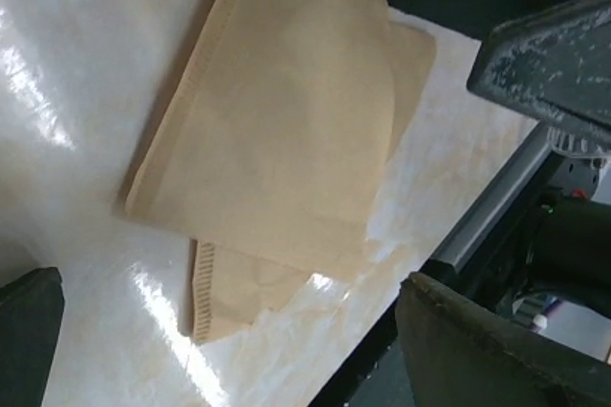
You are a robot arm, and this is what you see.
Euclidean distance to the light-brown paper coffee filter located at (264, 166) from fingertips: 5.7 cm
